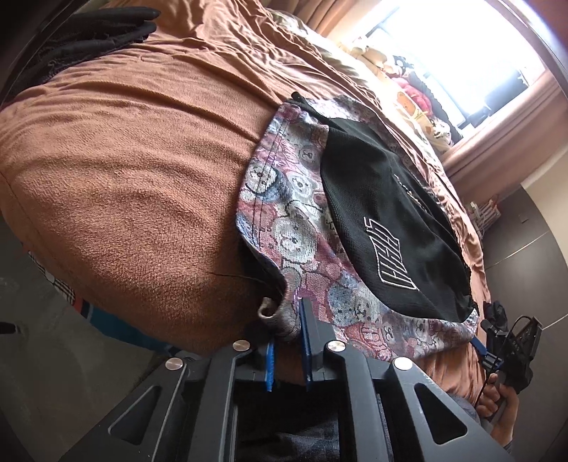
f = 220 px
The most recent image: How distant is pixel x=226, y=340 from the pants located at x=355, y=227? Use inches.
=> 6.2 inches
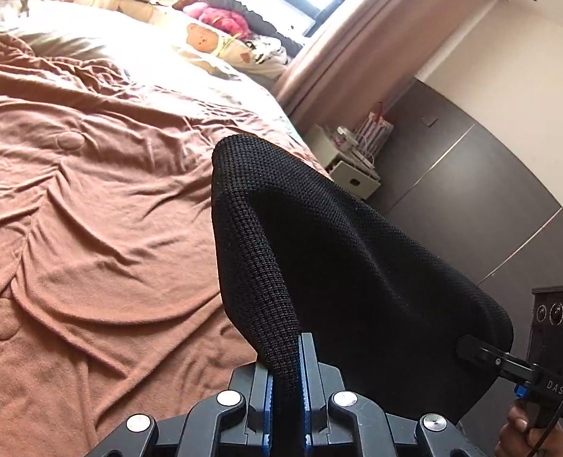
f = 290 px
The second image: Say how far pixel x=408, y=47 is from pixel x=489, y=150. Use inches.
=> 33.6 inches
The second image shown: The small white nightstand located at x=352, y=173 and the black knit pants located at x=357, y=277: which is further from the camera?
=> the small white nightstand
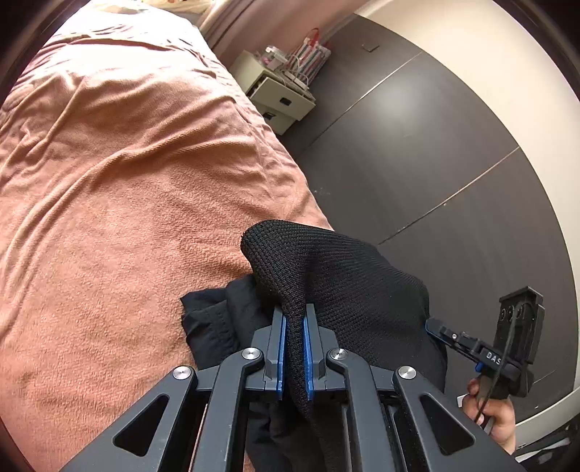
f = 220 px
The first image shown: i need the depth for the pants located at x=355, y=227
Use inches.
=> 8.1 inches
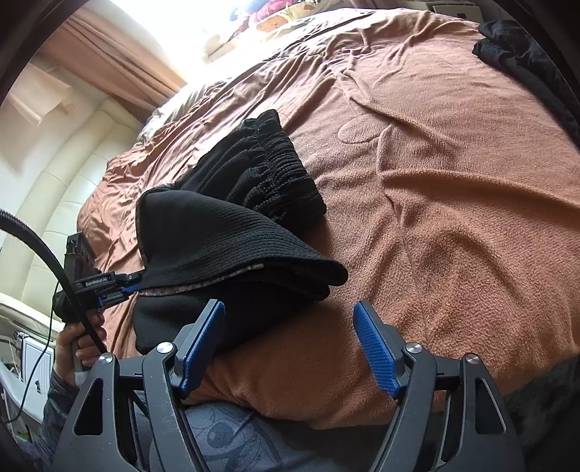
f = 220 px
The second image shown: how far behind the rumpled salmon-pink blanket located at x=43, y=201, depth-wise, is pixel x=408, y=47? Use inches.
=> 47.1 inches
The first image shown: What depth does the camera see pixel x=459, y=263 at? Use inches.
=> 12.1 inches
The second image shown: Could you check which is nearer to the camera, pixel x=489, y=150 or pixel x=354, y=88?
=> pixel x=489, y=150
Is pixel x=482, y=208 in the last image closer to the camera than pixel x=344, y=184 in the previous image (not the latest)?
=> yep
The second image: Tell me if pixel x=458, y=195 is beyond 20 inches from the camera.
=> yep
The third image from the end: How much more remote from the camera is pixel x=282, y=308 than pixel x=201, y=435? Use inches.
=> 2.0 inches
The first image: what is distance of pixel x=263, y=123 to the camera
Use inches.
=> 9.0 inches
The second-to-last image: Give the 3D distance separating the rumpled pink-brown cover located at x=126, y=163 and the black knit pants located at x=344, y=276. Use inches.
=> 8.7 inches
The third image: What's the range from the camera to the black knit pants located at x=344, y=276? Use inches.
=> 6.6 inches
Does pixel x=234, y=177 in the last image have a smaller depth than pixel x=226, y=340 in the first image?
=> nope
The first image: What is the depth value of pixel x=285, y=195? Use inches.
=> 6.8 inches
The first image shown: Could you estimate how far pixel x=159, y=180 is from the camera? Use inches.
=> 4.8 inches
